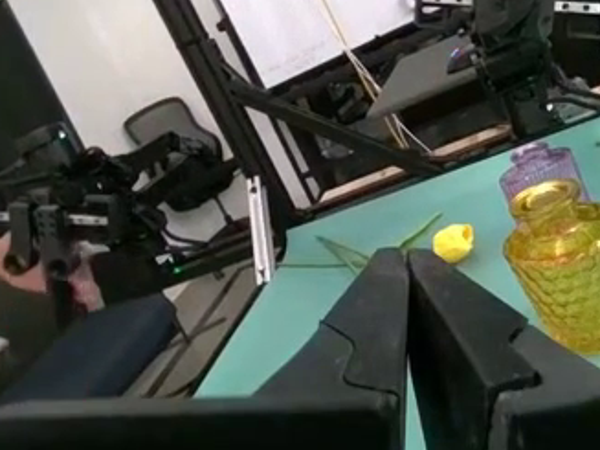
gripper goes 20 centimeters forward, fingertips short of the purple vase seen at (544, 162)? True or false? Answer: True.
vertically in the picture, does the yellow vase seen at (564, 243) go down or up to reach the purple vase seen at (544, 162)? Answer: up
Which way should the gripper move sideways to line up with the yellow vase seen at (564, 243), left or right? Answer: right
